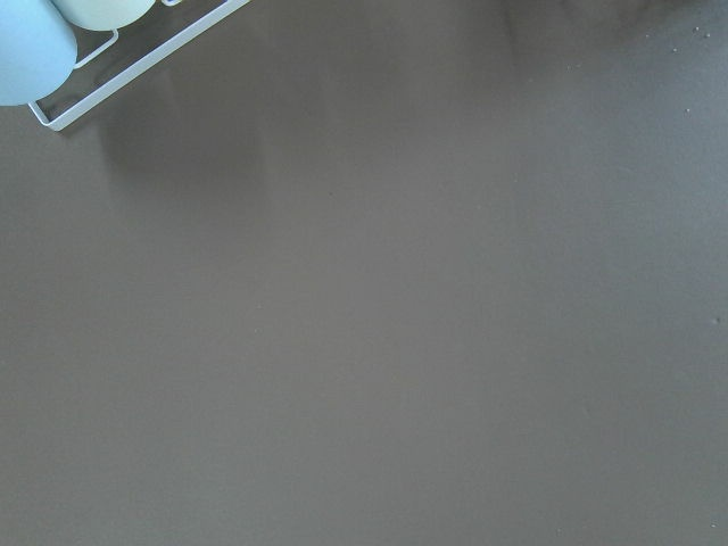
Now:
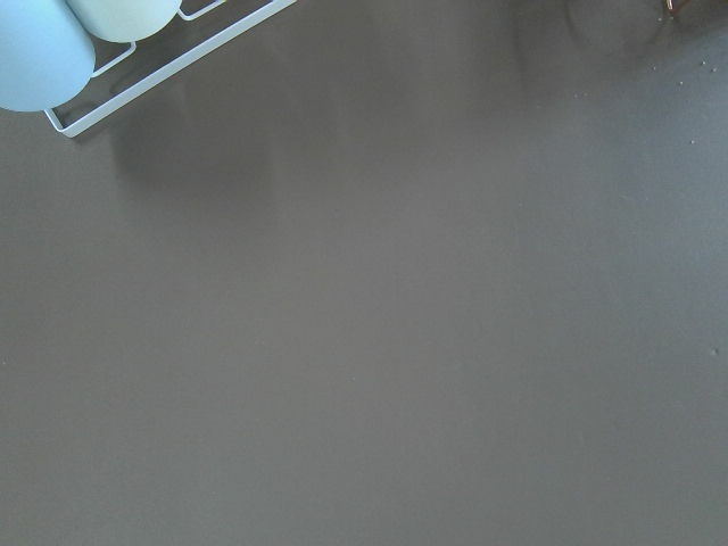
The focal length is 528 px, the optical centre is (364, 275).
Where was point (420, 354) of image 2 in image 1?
[421, 335]
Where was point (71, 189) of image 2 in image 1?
[60, 184]
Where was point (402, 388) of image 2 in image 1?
[404, 370]
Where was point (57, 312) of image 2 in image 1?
[53, 309]
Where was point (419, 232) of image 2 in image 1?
[414, 213]
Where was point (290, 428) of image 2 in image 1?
[294, 414]
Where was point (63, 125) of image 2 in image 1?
[48, 119]
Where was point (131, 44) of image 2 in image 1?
[113, 33]
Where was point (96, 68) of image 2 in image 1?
[78, 59]
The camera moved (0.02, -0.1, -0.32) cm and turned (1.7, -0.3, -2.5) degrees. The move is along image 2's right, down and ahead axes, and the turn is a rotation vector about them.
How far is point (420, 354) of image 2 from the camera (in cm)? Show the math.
Same point in image 1: (421, 335)
Lens distortion: small
Corrected for the turn = (421, 335) rotated by (-1.7, 0.3, 2.5) degrees = (421, 353)
Shift in x = 421 − 420 = 1 px, too small to triangulate
Estimated depth ≈ 41.4 cm
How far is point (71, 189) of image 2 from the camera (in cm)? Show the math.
Same point in image 1: (60, 184)
Lens distortion: small
Corrected for the turn = (60, 184) rotated by (-1.7, 0.3, 2.5) degrees = (69, 187)
Shift in x = 69 − 71 = -2 px, too small to triangulate
Estimated depth ≈ 42.3 cm
